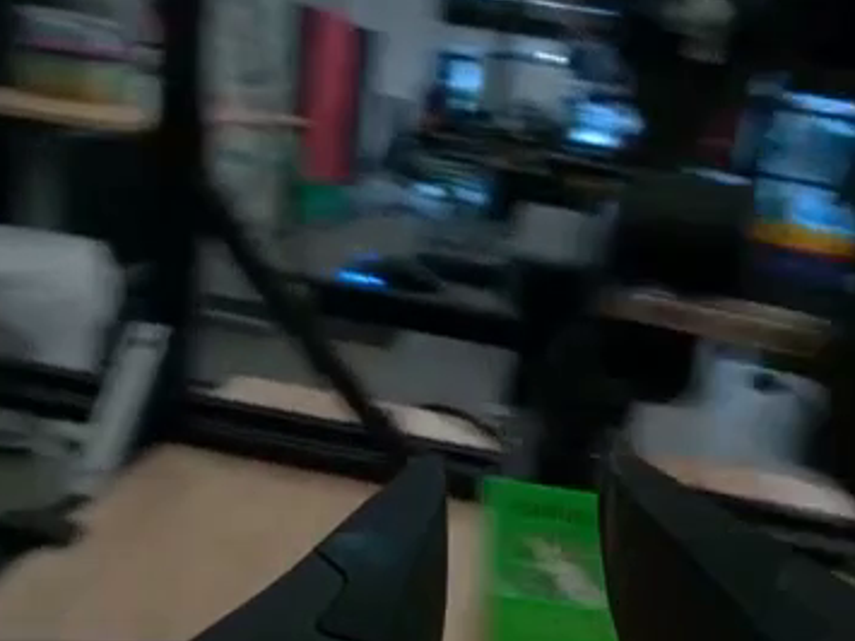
The forward offset of the green basket at column 550, row 615 from the gripper's fingertips along the approach axis is 0.292 meters.
Centering the tool tip on the green basket at column 550, row 615 calls for a sideways translation of 0.048 meters to the right.
